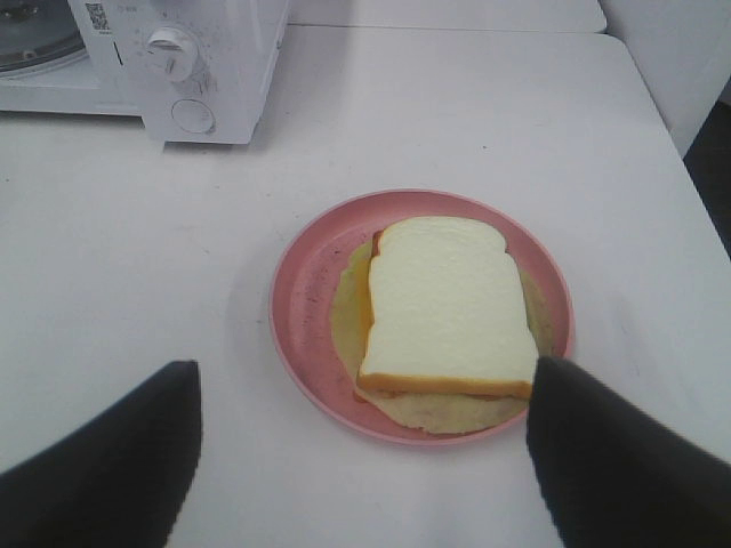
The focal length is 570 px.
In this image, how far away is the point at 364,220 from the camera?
1.518ft

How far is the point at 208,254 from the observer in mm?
457

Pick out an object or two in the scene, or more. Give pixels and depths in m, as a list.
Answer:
- sandwich (447, 307): 0.362 m
- pink plate (300, 304): 0.418 m

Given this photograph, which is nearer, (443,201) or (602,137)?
(443,201)

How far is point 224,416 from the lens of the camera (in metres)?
0.37

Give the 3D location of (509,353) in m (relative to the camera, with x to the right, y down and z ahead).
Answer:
(0.087, 0.061, 0.344)

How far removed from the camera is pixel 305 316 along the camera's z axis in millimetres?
412

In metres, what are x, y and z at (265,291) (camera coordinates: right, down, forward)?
(-0.076, 0.030, 0.434)

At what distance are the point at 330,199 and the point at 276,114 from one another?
0.439 ft

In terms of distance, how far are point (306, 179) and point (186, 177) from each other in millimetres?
108

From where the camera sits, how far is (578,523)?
0.328 feet

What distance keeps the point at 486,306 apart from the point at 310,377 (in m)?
0.12

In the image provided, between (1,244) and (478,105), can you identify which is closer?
(1,244)

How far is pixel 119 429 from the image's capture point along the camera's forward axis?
0.285 ft

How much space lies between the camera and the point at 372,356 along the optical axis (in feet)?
1.12

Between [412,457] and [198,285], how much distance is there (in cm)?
20.4

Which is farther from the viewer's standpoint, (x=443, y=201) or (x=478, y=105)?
(x=478, y=105)

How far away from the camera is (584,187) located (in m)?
0.51
